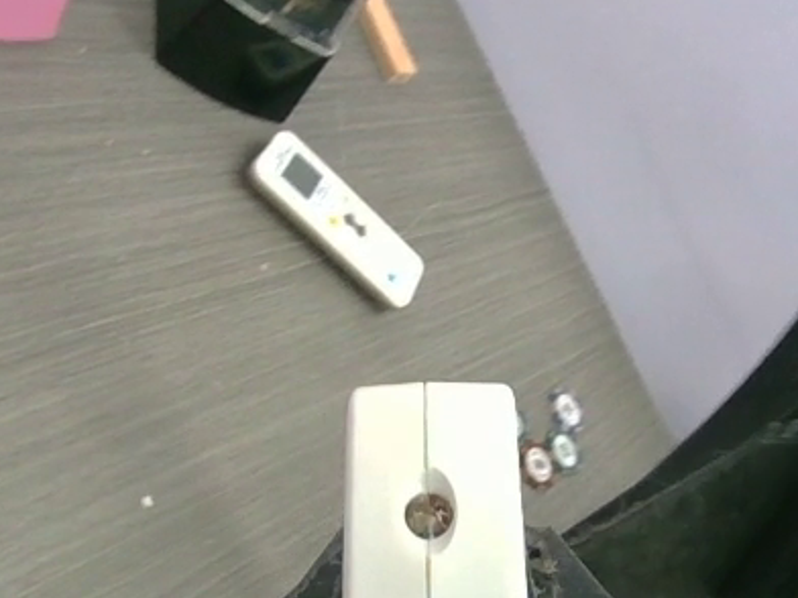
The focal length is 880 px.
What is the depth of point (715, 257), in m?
0.80
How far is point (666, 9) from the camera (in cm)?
75.6
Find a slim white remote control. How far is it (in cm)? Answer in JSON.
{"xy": [296, 177], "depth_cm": 55.2}
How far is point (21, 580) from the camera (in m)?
0.38
